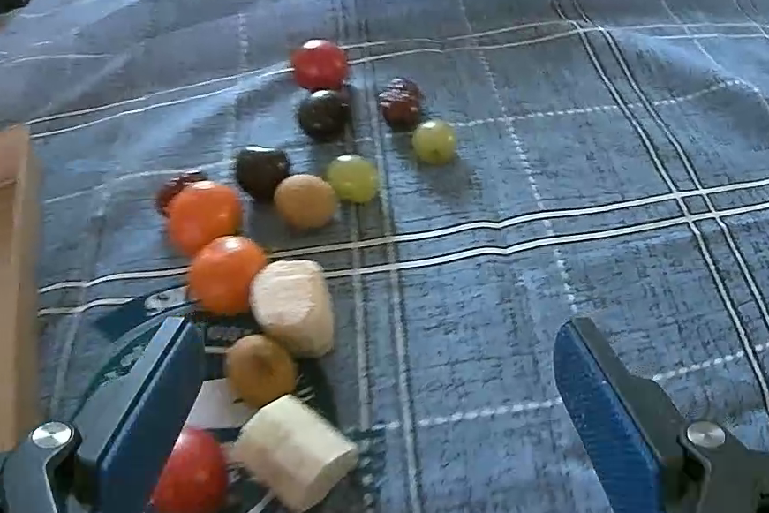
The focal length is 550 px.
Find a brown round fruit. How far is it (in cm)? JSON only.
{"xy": [260, 369], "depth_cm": 18.4}
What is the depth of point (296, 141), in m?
0.299
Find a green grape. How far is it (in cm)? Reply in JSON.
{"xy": [355, 177], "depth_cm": 25.2}
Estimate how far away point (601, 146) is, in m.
0.266
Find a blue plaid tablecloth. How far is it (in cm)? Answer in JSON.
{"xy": [562, 147], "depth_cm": 27.0}
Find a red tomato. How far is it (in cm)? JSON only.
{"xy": [189, 475], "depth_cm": 15.2}
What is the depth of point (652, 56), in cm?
30.3
